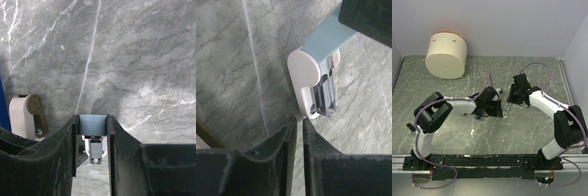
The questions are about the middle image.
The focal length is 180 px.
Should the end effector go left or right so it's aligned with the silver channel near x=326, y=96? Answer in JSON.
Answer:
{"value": "right"}
